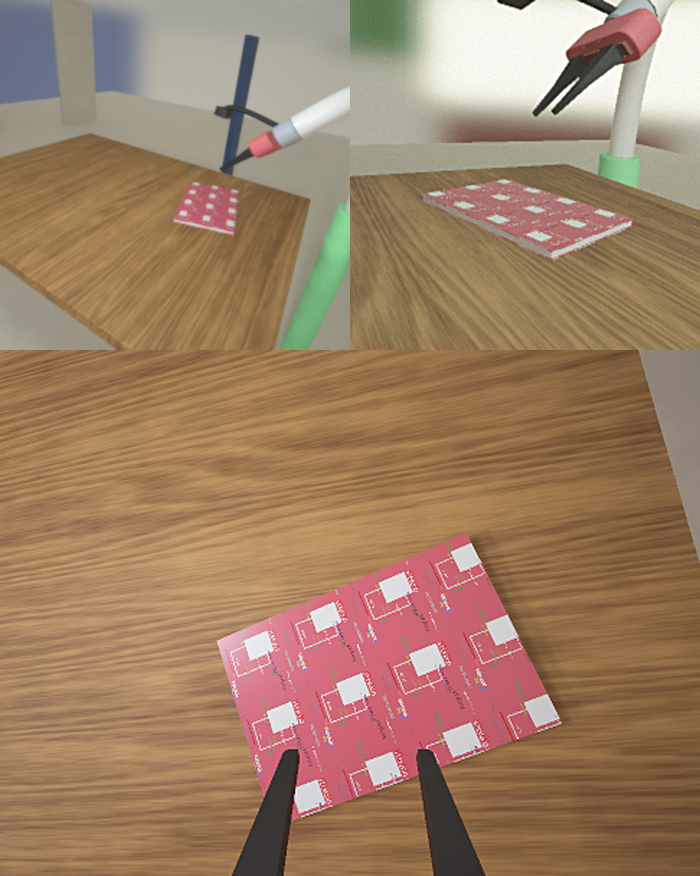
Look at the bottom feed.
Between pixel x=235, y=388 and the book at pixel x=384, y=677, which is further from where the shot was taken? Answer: I'd go with pixel x=235, y=388.
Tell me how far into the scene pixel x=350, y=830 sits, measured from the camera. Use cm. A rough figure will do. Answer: Pixel x=350, y=830 sits about 24 centimeters away.
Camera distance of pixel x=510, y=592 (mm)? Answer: Depth: 241 millimeters.
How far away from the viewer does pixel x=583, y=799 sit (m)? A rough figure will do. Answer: I'd say 0.21 meters.
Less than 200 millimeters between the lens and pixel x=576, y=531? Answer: no
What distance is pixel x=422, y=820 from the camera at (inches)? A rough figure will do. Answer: Looks like 9 inches.
